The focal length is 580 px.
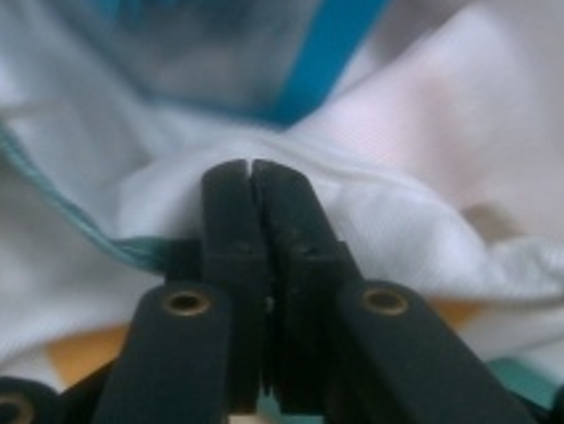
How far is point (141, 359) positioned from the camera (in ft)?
0.199

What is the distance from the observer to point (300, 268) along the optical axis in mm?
78

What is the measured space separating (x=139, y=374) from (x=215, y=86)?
0.109 m

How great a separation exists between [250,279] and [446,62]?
0.124 m

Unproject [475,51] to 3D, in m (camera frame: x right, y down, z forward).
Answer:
(0.057, -0.048, 0.180)

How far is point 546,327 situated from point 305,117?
0.074 meters

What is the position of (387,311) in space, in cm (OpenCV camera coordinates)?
(1.2, 1.2, 7.2)

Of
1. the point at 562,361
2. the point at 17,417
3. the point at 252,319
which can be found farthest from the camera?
the point at 562,361

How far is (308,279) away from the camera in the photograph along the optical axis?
0.078 metres

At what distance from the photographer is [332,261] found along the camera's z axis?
79 mm

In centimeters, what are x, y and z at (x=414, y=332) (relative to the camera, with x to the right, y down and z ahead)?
(1.4, 1.3, 6.8)

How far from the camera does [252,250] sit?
0.261 feet

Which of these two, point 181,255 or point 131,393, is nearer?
point 131,393

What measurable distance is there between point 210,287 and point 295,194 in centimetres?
2.7

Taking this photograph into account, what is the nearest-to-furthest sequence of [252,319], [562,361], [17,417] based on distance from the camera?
[17,417], [252,319], [562,361]

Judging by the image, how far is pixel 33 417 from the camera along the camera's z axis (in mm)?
55

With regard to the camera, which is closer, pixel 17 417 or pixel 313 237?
pixel 17 417

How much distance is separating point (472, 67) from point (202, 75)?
0.267ft

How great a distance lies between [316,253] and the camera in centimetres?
8.0

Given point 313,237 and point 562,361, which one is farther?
point 562,361

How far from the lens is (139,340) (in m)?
0.063

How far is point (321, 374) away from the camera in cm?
8.0
